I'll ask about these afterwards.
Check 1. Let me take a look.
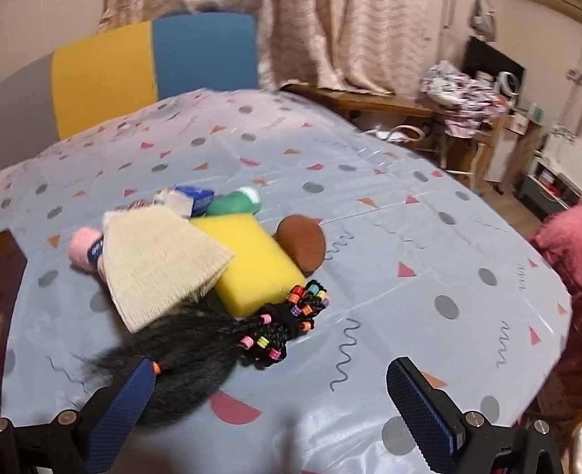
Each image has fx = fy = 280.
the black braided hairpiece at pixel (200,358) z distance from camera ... 5.7 in
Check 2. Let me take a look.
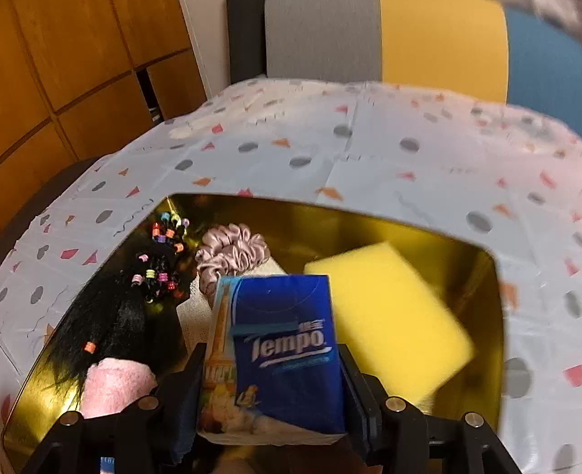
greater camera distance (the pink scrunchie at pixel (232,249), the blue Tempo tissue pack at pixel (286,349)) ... the pink scrunchie
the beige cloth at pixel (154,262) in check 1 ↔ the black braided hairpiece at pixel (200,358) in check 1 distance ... 3.4 in
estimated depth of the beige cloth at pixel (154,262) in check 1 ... 7.5 in
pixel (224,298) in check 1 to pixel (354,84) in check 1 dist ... 47.7 in
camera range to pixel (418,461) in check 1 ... 5.4 in
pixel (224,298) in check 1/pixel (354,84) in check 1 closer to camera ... pixel (224,298) in check 1
